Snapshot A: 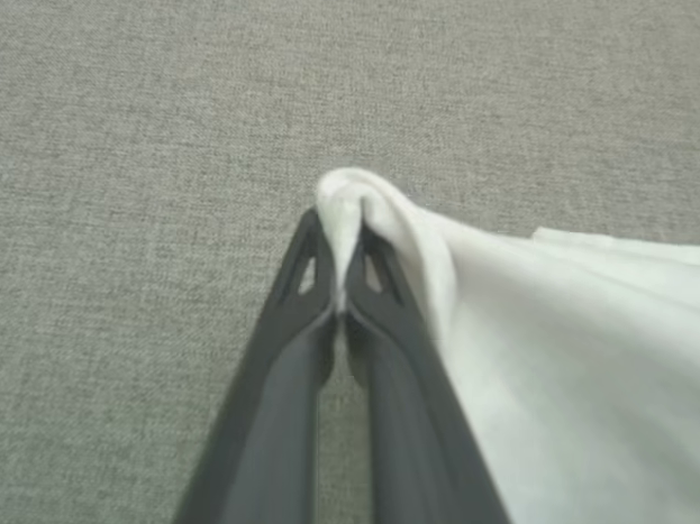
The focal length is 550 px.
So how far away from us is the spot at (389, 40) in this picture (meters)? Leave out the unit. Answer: 0.19
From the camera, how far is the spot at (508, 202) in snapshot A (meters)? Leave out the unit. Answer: 0.16
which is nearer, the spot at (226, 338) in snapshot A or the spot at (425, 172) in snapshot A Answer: spot at (226, 338) in snapshot A
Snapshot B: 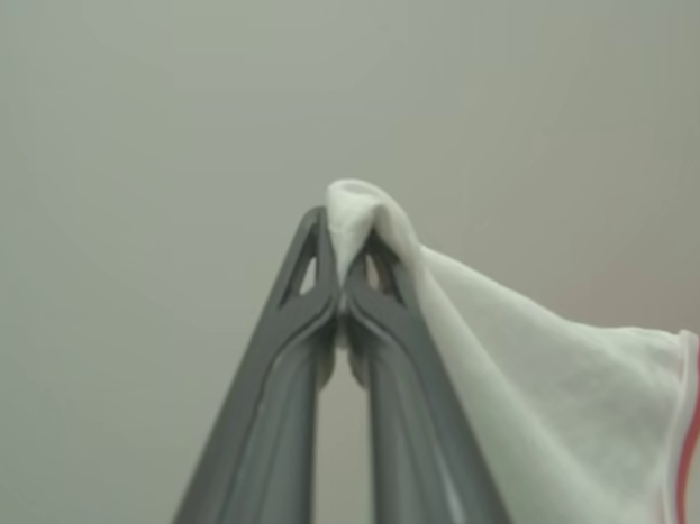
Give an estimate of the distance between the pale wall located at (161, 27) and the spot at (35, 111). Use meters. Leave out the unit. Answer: 0.11
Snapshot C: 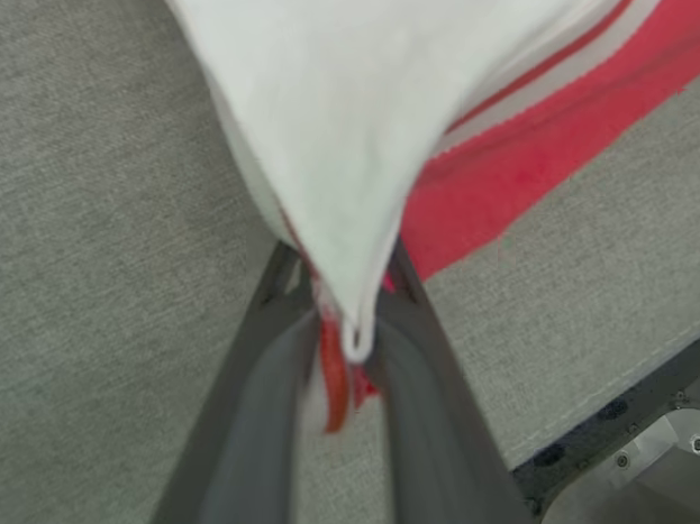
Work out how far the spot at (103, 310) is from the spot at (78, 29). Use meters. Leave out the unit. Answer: 0.07
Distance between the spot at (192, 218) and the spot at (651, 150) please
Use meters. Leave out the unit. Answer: 0.14
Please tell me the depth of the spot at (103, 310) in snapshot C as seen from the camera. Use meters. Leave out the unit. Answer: 0.13
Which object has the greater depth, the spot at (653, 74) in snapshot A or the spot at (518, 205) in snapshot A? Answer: spot at (653, 74) in snapshot A
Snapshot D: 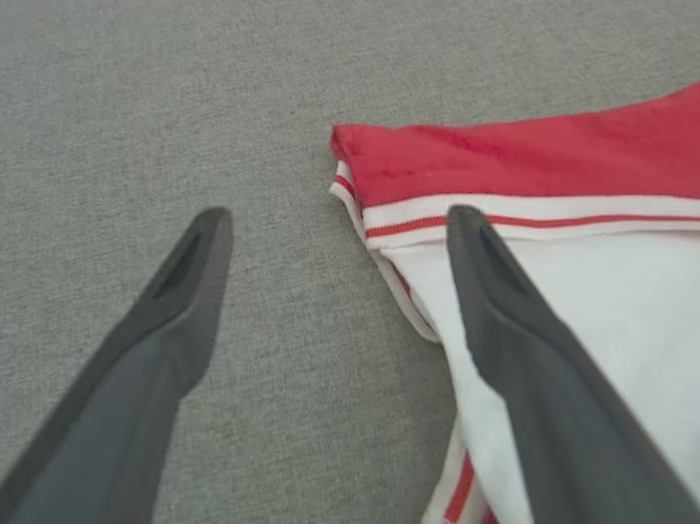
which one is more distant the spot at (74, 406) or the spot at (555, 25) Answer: spot at (555, 25)
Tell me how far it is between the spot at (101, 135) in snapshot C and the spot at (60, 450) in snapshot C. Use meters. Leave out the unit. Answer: 0.07
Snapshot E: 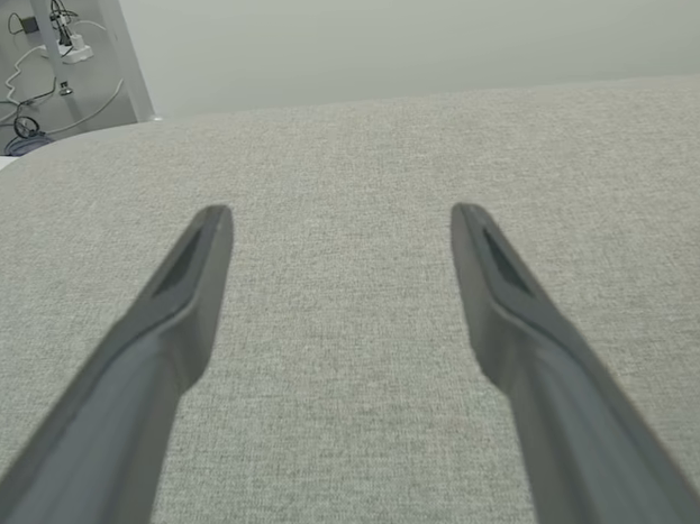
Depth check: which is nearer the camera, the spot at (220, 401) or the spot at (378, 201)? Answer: spot at (220, 401)
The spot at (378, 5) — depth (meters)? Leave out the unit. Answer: 0.62
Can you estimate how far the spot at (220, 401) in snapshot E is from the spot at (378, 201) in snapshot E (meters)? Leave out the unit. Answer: 0.15
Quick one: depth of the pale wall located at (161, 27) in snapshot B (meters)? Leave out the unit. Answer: 0.39
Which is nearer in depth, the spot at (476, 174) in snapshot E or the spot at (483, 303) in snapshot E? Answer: spot at (483, 303) in snapshot E
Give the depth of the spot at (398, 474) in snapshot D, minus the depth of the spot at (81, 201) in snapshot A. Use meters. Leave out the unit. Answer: 0.03
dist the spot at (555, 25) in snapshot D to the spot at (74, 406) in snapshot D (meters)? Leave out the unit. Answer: 0.26
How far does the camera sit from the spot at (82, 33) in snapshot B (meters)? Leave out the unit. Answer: 0.39
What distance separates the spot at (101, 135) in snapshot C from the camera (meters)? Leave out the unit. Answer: 0.12
